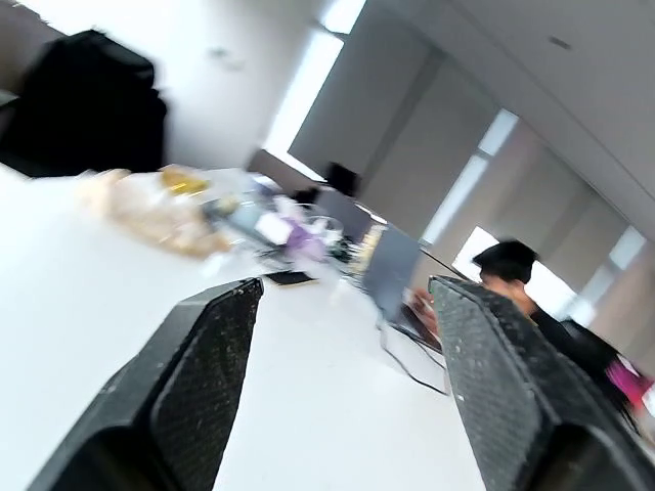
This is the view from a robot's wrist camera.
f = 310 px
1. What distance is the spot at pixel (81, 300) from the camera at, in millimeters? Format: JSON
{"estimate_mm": 292}
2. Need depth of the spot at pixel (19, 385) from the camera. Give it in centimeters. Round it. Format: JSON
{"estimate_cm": 20}
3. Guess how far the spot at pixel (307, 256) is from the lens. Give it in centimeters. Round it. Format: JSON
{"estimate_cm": 98}
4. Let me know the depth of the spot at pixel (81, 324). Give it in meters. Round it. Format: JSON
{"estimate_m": 0.27}
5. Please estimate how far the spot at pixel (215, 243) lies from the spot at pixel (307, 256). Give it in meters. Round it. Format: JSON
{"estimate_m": 0.42}
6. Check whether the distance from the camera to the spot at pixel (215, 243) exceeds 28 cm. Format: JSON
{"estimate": true}
